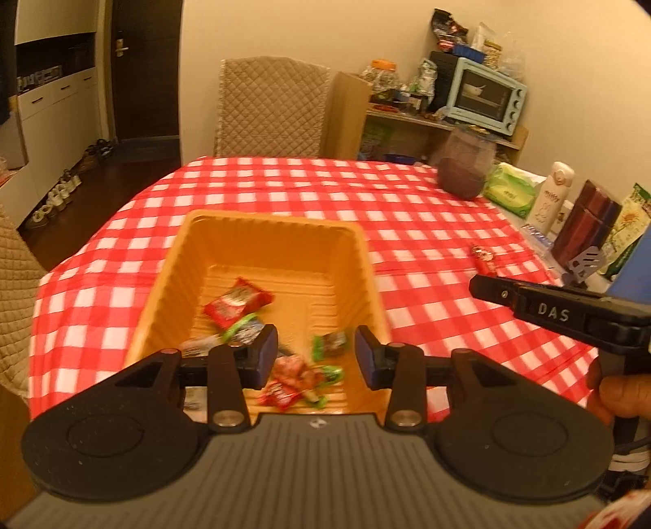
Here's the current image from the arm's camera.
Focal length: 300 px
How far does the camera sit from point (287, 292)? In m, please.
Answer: Roughly 0.360 meters from the viewpoint.
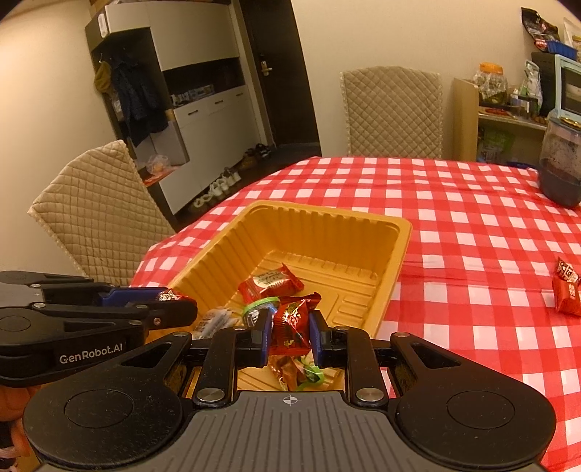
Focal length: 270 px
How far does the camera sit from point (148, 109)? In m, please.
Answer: Roughly 1.728 meters from the viewpoint.
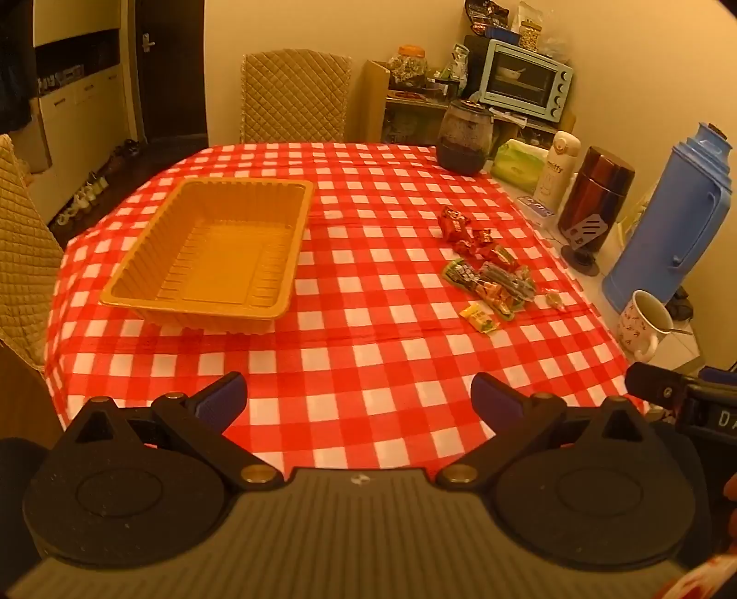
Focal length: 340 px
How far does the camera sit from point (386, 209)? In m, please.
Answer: Roughly 0.585 meters from the viewpoint.
